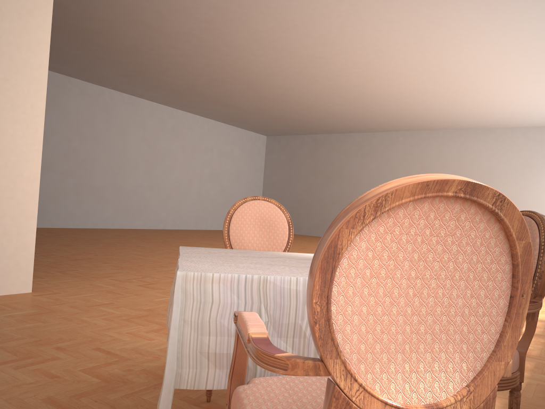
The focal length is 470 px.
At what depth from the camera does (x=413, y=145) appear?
16.4 metres

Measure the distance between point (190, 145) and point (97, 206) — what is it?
419cm

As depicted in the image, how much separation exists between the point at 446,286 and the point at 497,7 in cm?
733

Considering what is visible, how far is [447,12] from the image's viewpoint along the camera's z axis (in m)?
7.04

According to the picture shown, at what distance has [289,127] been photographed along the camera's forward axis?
17.5m

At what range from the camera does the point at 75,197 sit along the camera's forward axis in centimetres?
1282

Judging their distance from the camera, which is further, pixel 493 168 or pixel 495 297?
pixel 493 168

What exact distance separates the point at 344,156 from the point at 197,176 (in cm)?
559

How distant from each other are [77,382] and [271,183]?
17.7 meters

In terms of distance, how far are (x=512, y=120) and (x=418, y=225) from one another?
584 inches

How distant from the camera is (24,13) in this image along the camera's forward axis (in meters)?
3.90

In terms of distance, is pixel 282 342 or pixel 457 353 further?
pixel 282 342

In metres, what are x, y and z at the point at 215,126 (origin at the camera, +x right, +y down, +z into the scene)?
(-2.09, -3.06, 17.28)

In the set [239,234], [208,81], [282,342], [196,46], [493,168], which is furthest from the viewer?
[493,168]

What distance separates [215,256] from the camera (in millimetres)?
1682

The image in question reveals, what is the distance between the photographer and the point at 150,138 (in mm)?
14843

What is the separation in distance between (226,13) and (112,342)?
20.6ft

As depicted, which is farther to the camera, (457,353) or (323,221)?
(323,221)

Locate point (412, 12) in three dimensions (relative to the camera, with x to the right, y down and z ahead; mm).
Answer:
(2112, -2987, 7133)

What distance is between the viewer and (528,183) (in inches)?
566

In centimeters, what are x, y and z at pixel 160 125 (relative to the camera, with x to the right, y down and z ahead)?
(-358, -270, 1515)

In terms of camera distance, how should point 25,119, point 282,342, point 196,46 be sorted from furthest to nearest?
1. point 196,46
2. point 25,119
3. point 282,342

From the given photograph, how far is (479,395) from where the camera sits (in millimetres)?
788
